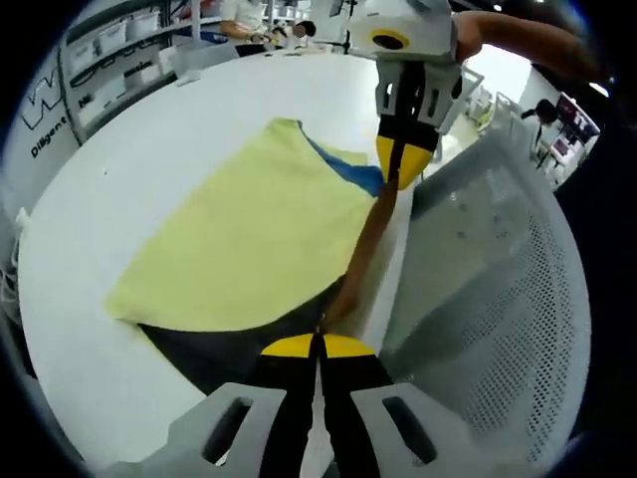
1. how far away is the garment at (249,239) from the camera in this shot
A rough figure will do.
21 centimeters
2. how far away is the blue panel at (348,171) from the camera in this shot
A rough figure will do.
28 centimeters
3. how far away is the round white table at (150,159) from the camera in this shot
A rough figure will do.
28 centimeters
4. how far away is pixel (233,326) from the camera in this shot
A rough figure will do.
16 centimeters
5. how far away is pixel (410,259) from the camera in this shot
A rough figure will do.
23 centimeters
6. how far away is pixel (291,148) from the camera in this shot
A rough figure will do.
29 centimeters
